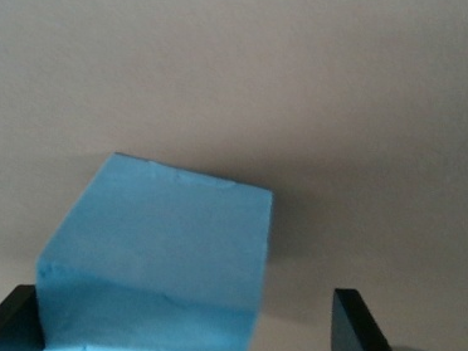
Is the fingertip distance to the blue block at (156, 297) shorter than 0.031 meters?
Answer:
No
